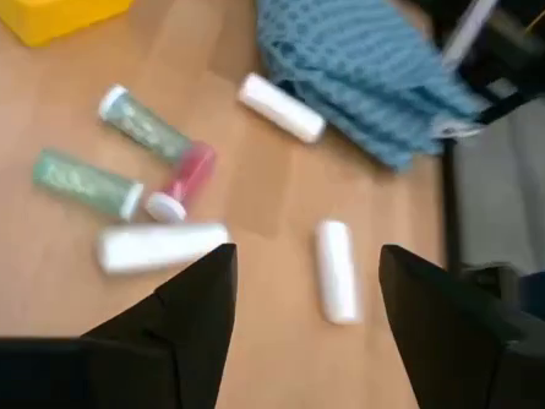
Is it untrue that the white roll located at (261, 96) is not right of the cap located at (165, 208)?
=> yes
Calling sorted(objects, key=lambda o: o.y) on pixel coordinates with y pointing down, which is last, the white roll or the cap located at (165, 208)?
=> the cap
Would choosing the cap located at (165, 208) be an error if the request was for whichever of the cap located at (165, 208) and the white roll is further left in the image?
=> no
In a coordinate system for this image where y increases upward, would the cap located at (165, 208) get a higher y value than the white roll?
=> no
